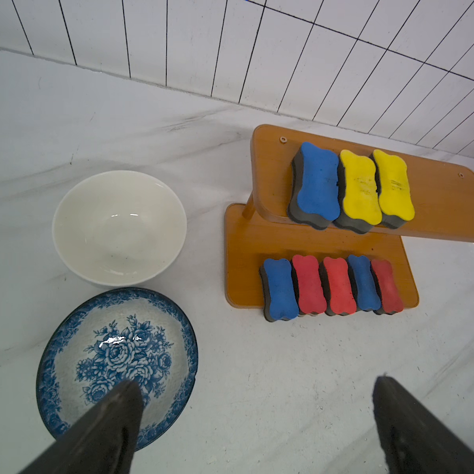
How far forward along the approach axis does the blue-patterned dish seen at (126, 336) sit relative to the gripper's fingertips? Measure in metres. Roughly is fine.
About 0.13 m, forward only.

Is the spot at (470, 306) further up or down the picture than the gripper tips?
The spot at (470, 306) is further up in the picture.

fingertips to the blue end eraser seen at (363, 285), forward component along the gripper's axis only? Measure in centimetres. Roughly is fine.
About 22 cm along the axis.

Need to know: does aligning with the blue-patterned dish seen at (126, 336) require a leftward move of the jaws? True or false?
True

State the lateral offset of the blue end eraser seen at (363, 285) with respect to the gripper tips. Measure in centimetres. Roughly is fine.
Estimate: 15 cm to the right.

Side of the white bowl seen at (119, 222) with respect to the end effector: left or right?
Confirmed: left.

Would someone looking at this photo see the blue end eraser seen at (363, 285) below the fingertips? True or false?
False.

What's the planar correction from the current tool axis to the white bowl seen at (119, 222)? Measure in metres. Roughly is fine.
The sideways and vertical offset from the gripper's axis to the white bowl seen at (119, 222) is 0.15 m to the left and 0.04 m down.

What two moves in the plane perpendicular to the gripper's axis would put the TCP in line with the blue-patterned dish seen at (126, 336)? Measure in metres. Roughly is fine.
You'd move 0.12 m to the left and 0.11 m down.

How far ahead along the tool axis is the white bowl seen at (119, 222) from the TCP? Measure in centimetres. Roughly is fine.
Approx. 22 cm.

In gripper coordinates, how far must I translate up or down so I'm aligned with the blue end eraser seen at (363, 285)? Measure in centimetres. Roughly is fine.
The gripper's vertical error to the blue end eraser seen at (363, 285), expressed in its own frame, is 12 cm down.

